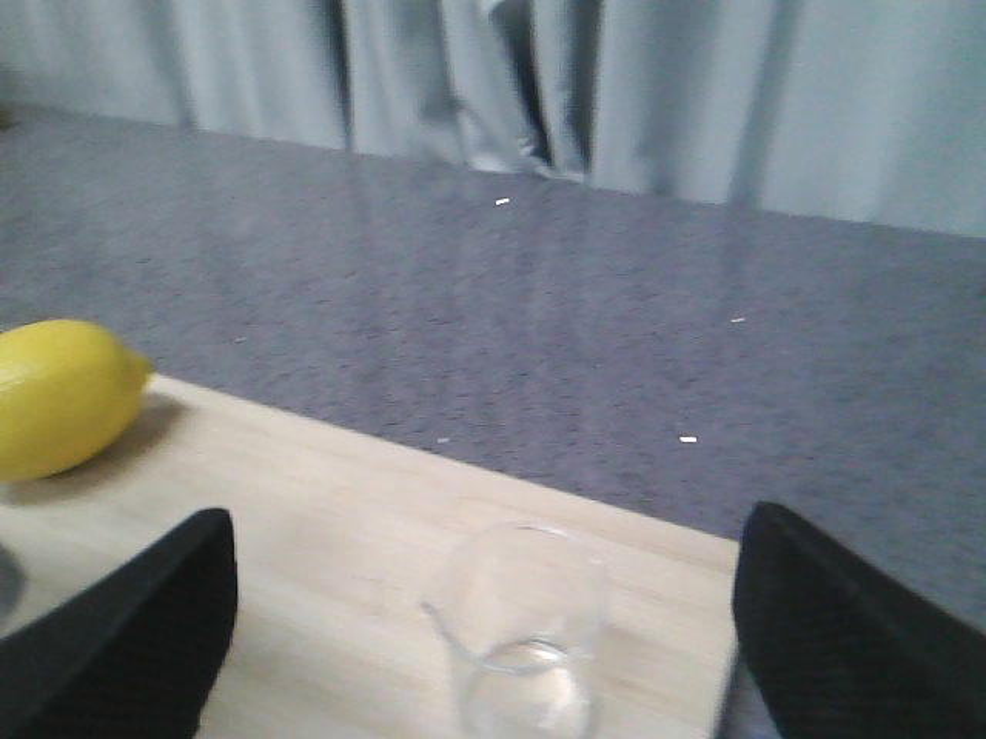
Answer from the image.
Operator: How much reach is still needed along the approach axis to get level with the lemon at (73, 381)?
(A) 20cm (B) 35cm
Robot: (A)
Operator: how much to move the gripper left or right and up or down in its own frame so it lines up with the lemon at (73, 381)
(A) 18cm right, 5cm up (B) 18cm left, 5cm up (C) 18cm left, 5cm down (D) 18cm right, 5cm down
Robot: (C)
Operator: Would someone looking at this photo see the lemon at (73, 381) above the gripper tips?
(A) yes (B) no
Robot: (A)
